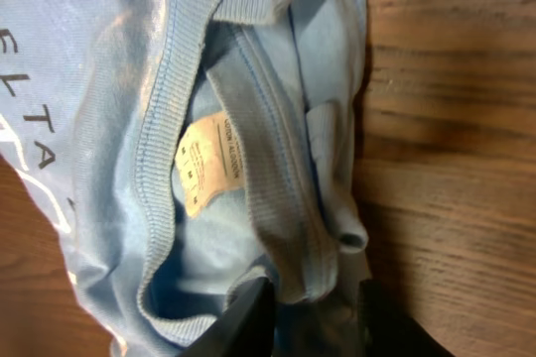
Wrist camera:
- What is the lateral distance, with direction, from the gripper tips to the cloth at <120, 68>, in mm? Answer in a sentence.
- The lateral move that lines the hand up with the cloth at <120, 68> is 75 millimetres left.
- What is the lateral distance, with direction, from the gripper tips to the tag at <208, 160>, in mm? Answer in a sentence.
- The lateral move that lines the hand up with the tag at <208, 160> is 37 millimetres left.
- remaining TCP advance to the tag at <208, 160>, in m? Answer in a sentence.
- In the pointing direction, the distance still to close between the jaws and the tag at <208, 160> is 0.034 metres.
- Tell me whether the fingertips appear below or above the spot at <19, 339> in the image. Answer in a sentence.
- In the image, the fingertips are above the spot at <19, 339>.
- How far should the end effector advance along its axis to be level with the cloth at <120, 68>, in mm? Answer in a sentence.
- The gripper's remaining advance to be level with the cloth at <120, 68> is 57 millimetres.
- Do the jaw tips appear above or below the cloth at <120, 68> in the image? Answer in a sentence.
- The jaw tips appear below the cloth at <120, 68> in the image.
